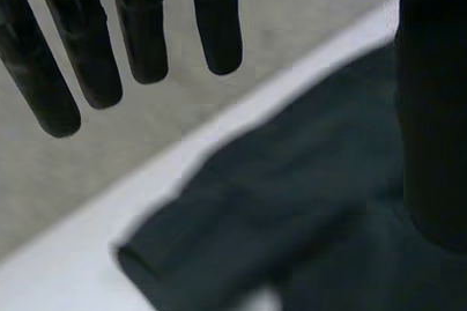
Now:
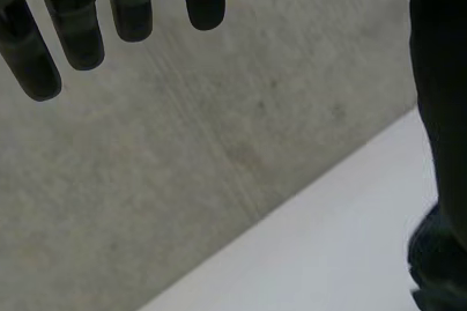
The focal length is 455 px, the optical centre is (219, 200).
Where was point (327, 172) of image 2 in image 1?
[254, 93]
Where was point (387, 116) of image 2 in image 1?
[313, 42]
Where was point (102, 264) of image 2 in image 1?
[38, 170]
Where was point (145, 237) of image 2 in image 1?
[79, 146]
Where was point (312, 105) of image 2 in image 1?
[243, 27]
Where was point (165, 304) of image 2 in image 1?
[99, 208]
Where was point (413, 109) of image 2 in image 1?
[336, 37]
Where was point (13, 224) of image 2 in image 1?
out of view
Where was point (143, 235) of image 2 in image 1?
[78, 144]
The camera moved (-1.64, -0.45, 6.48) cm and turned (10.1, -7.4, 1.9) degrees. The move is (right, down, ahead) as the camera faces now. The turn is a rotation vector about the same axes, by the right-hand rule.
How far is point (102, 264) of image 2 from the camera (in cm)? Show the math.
Same point in image 1: (38, 170)
Lens distortion: small
Without the rotation = (38, 170) rotated by (-10.1, 7.4, -1.9) degrees = (103, 255)
Parallax in y = 255 − 264 = -9 px, too small to triangulate
Depth ≈ 65.3 cm
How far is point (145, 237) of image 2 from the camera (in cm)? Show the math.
Same point in image 1: (79, 146)
Lens distortion: small
Without the rotation = (79, 146) rotated by (-10.1, 7.4, -1.9) degrees = (141, 231)
Parallax in y = 231 − 237 = -6 px, too small to triangulate
Depth ≈ 66.9 cm
